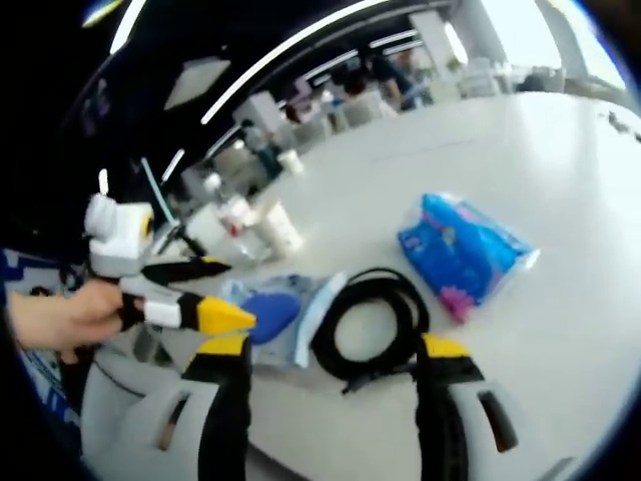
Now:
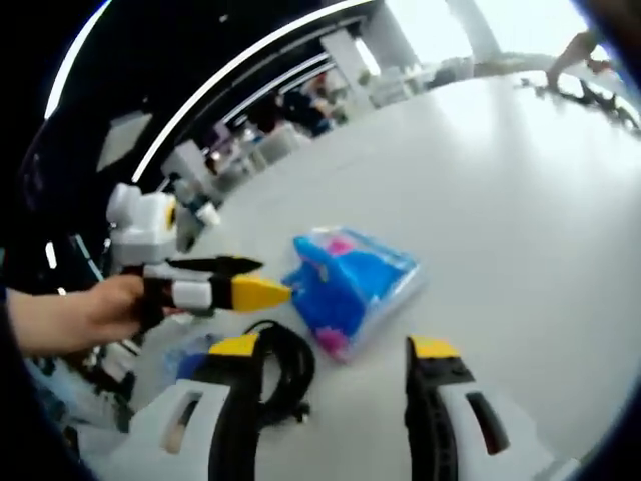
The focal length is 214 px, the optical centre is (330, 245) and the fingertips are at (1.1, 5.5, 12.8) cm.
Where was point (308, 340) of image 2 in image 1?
[425, 295]
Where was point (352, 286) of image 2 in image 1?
[485, 254]
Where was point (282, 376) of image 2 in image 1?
[397, 328]
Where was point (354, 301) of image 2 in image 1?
[482, 268]
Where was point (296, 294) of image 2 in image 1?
[413, 250]
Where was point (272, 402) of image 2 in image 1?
[380, 356]
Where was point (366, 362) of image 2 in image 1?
[480, 327]
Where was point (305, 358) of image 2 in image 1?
[420, 312]
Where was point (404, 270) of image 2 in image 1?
[520, 251]
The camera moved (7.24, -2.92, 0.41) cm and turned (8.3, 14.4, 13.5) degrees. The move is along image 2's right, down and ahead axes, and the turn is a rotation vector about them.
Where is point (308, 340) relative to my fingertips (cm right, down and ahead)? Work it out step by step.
Match in image 1: (425, 295)
Lens distortion: too large to triangulate
Depth ≈ 18.4 cm
Right of the camera ≈ -2.0 cm
Down from the camera ≈ 8.8 cm
Offset = (right, down, depth) - fingertips = (-2.0, 8.8, 18.4) - (1.1, 5.5, 12.8) = (-3.1, 3.3, 5.6) cm
Between the fingers? no
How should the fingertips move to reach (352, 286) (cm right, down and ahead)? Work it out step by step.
Match in image 1: (485, 254)
Lens distortion: too large to triangulate
Depth ≈ 16.4 cm
Right of the camera = (x - centre x) × depth / focal length = (352 - 330) × 16.4 / 214 = 1.7 cm
Down from the camera = (y - centre y) × depth / focal length = (286 - 245) × 16.4 / 214 = 3.1 cm
Offset = (right, down, depth) - fingertips = (1.7, 3.1, 16.4) - (1.1, 5.5, 12.8) = (0.6, -2.4, 3.6) cm
Between the fingers? no
